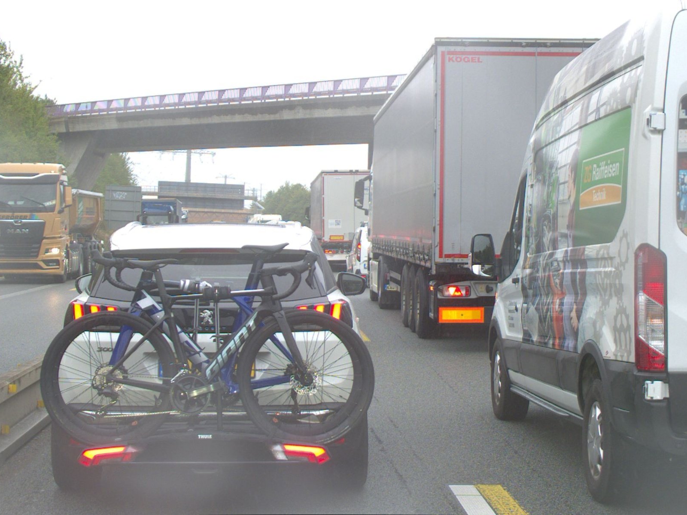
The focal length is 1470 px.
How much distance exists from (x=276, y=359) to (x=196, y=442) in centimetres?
68

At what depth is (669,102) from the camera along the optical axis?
7188 mm

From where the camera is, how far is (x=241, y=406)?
23.7 feet

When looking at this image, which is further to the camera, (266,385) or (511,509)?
(511,509)

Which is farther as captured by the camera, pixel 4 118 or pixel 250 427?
pixel 4 118

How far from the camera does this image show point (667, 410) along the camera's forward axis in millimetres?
7071

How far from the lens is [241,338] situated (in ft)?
23.9

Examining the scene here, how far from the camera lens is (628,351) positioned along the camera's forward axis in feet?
25.3

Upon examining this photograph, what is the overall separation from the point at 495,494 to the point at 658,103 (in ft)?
8.63

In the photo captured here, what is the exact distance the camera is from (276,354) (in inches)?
300

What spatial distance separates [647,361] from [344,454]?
1589 mm

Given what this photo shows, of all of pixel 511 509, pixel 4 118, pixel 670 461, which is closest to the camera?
pixel 670 461

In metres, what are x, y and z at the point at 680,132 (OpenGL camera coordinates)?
(1.64, 0.60, -7.18)

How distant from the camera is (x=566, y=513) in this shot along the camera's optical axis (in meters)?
8.28

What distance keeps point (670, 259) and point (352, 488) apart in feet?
6.25

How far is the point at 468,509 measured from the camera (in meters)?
7.99

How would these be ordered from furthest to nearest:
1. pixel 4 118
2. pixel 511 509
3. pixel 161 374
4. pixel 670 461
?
pixel 4 118 > pixel 511 509 > pixel 161 374 > pixel 670 461

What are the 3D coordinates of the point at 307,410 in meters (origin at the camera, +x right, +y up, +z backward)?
(-0.18, -0.77, -7.44)

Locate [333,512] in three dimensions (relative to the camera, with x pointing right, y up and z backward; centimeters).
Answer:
(-5, -123, -714)

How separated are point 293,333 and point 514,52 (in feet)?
38.6

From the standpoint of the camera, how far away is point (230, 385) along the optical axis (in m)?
7.23

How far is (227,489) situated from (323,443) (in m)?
0.52

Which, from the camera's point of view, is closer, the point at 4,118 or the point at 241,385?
the point at 241,385
